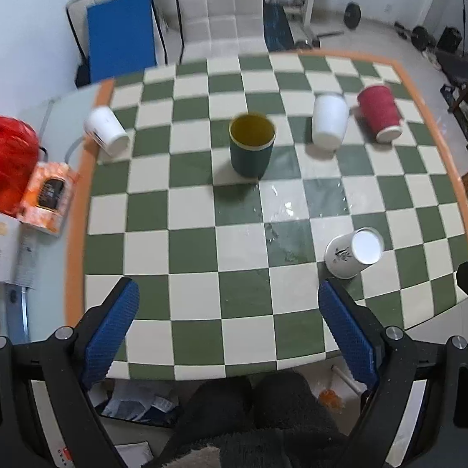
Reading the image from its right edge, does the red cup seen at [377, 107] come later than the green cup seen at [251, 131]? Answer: no
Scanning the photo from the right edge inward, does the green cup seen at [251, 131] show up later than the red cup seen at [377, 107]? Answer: yes
